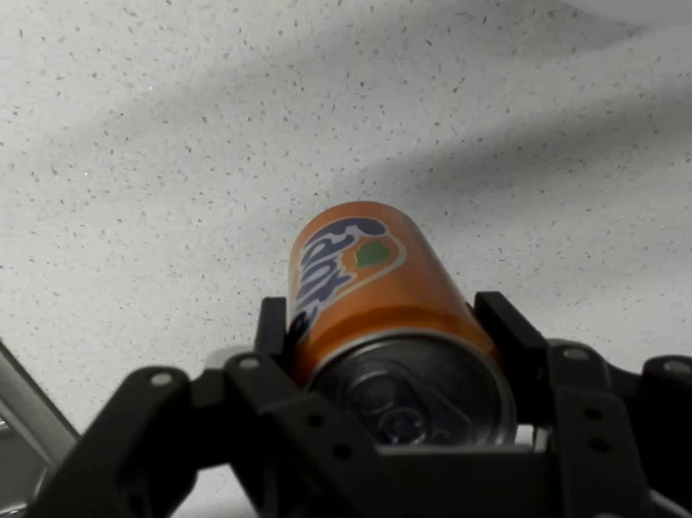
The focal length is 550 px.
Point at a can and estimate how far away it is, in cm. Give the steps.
Pixel: (394, 352)
Edge pixels: (290, 323), (478, 323)
Span in the image = 478 − 290 = 188 px
Physical span ≈ 4.9 cm
Distance = focal length × physical span ÷ span in the image = 550 × 4.9 ÷ 188 = 14.3 cm
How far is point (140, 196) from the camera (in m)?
0.34
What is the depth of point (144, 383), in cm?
11.5
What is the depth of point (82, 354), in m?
0.41
